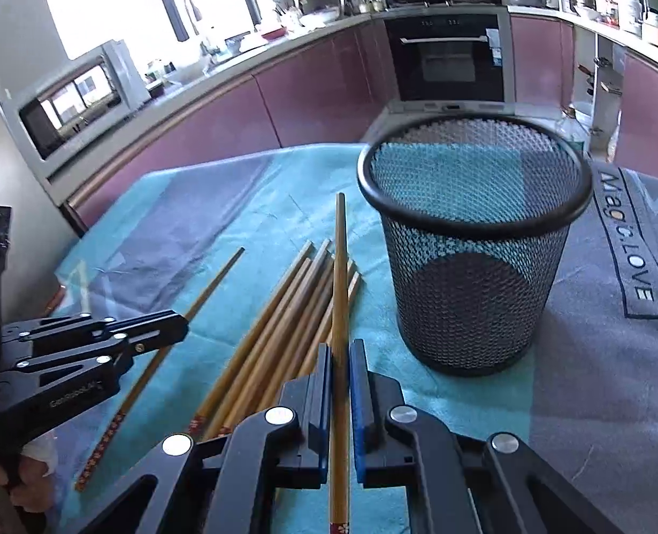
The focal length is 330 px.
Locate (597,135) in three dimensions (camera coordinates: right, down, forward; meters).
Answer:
(1.272, -0.638, 1.080)

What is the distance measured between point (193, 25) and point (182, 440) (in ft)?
5.43

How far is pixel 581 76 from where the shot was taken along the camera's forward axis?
1.14m

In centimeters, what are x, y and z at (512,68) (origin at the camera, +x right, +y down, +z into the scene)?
(114.9, -126.5, 156.0)

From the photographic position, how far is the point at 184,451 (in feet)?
0.20

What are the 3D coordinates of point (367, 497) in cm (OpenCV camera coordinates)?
(1.6, 9.9, 11.5)

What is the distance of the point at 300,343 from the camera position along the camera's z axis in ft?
0.59

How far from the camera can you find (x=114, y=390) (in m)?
0.12

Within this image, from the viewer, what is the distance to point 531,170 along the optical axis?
0.12 m

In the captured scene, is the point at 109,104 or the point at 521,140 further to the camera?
the point at 109,104

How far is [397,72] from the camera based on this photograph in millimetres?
1933

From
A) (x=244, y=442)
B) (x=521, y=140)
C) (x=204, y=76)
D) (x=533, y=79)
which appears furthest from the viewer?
(x=533, y=79)

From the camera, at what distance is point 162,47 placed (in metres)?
1.21

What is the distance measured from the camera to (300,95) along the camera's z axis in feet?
3.89

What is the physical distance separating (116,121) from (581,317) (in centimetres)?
99.5

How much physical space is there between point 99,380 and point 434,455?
0.14 metres

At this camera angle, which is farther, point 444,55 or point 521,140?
point 444,55

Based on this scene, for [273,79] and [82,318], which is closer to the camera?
[82,318]

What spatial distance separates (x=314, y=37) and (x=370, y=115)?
79.0 centimetres

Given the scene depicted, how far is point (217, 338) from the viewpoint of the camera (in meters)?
0.20

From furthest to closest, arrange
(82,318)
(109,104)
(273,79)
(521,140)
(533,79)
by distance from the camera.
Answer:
(533,79) > (273,79) > (109,104) > (82,318) > (521,140)

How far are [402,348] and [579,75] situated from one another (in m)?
1.96

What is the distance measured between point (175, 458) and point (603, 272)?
0.23 metres
